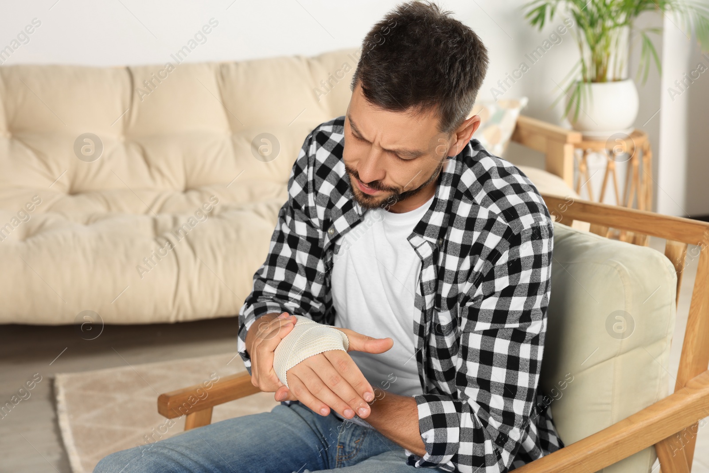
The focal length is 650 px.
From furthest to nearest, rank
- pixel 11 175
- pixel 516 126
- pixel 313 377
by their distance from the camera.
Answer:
pixel 516 126, pixel 11 175, pixel 313 377

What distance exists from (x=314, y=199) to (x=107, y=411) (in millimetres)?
1160

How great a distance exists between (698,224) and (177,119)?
2.24m

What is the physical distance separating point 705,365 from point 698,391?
0.19 feet

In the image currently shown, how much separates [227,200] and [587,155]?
1844 mm

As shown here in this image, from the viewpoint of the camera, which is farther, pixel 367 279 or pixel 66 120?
pixel 66 120

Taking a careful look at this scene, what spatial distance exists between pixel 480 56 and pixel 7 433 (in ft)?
5.33

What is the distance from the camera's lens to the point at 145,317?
215 cm

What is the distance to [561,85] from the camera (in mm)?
3516

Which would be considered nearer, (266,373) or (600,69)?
(266,373)

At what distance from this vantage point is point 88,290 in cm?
208

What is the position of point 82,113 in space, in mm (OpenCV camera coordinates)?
(-1109, -502, 2633)

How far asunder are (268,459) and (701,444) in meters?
1.28

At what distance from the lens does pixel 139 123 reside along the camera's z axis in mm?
2715

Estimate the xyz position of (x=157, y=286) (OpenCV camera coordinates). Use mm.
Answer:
(-645, 162, 2109)

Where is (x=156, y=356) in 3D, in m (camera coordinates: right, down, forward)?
(-0.69, 0.42, 2.25)

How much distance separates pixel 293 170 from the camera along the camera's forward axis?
3.86ft

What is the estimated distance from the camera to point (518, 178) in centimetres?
98

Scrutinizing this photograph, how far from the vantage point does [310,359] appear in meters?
0.85

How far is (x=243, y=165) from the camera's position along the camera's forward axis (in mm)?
2727

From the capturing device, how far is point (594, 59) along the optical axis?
3.11 metres

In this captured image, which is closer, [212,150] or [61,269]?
[61,269]

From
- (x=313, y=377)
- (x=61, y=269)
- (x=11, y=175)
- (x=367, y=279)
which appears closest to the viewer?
(x=313, y=377)
